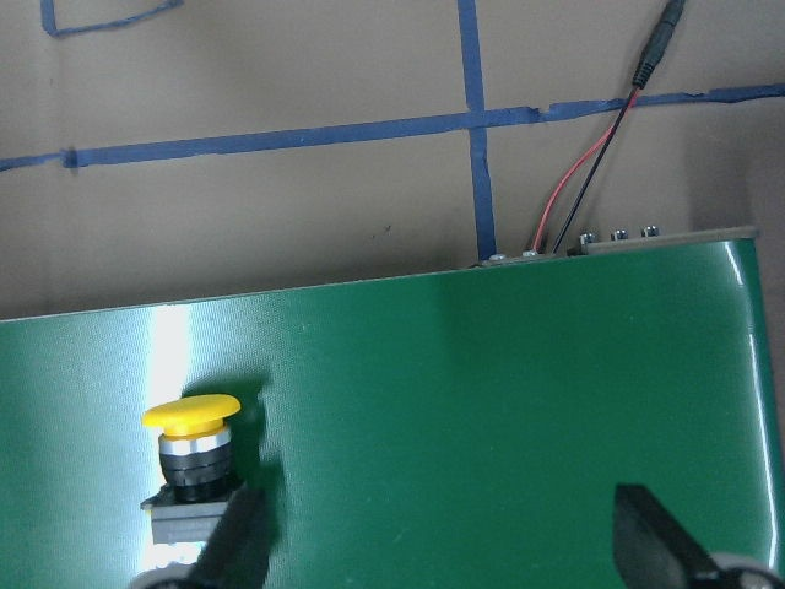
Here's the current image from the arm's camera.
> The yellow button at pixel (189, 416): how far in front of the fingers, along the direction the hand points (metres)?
0.08 metres
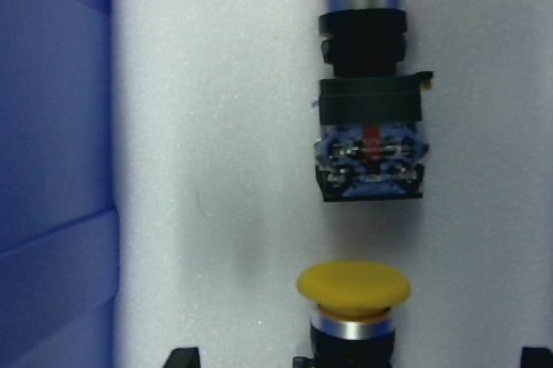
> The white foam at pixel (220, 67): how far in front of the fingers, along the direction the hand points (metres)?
0.04 metres
